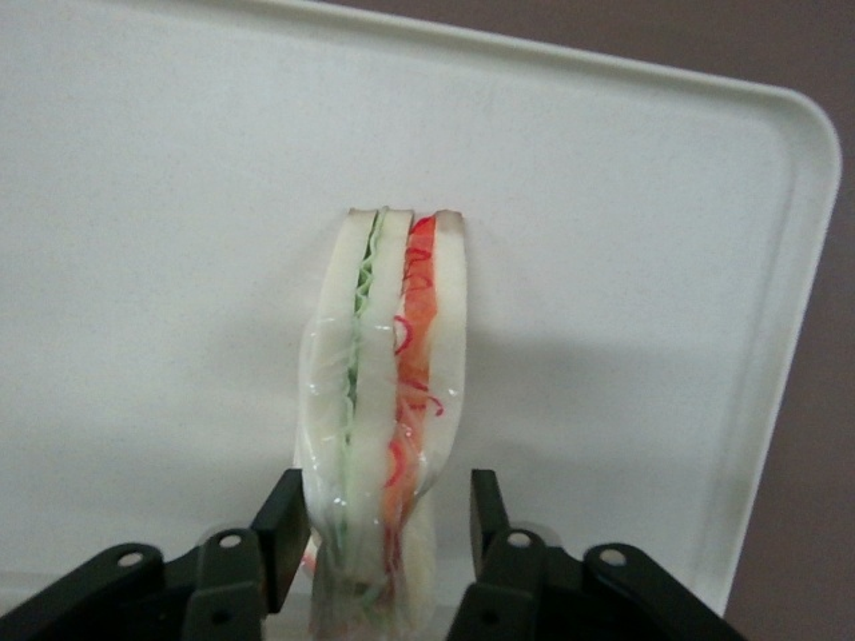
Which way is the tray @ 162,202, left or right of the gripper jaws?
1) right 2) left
2
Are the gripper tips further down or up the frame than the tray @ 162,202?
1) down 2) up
1
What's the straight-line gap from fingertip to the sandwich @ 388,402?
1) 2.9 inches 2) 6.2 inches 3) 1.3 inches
3
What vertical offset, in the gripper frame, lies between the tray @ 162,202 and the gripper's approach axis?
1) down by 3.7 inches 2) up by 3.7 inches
2
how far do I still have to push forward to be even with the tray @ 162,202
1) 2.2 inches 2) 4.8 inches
1
